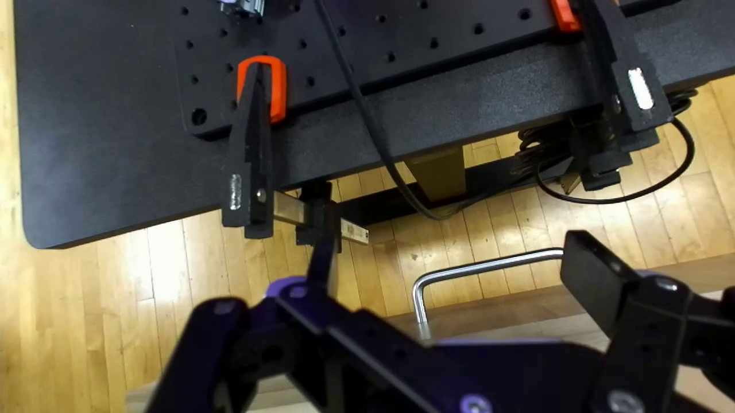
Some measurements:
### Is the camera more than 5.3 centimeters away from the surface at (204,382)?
Yes.

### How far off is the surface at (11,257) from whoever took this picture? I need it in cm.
125.4 centimeters.

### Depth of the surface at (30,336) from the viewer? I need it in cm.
119.2 centimeters.

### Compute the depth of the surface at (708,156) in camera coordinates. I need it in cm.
89.5 centimeters.

